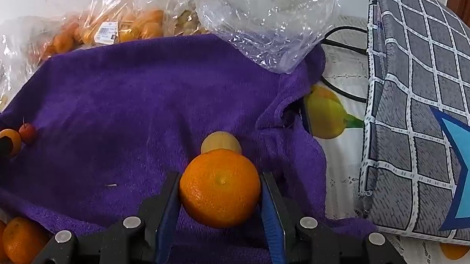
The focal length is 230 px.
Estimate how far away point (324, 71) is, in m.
0.226
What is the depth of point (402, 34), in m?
0.172
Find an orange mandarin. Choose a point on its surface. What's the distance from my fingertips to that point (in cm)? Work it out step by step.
Where the fingertips would meet: at (221, 182), depth ≈ 12.9 cm
Orange mandarin: at (220, 187), depth ≈ 10.1 cm
Forward = object depth − fingertip depth = 10.1 − 12.9 = -2.8 cm
Right of the fingertips ≈ -0.1 cm
Down from the fingertips ≈ -0.6 cm
Straight-line distance = √(forward² + right² + down²) = √((-2.8)² + (-0.1)² + (-0.6)²) = 2.9 cm
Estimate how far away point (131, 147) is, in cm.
18.0
